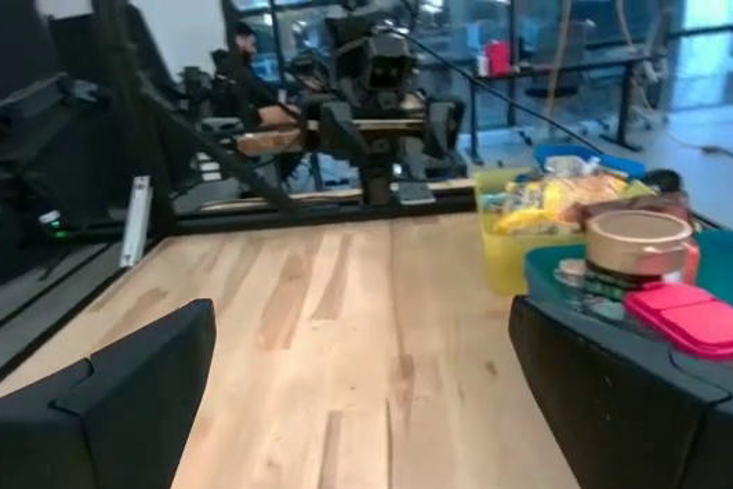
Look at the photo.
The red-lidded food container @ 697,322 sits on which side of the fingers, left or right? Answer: right
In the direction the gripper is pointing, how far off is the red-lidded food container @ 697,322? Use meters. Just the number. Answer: 0.119
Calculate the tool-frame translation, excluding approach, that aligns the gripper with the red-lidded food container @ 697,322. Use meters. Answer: right: 0.191, down: 0.069
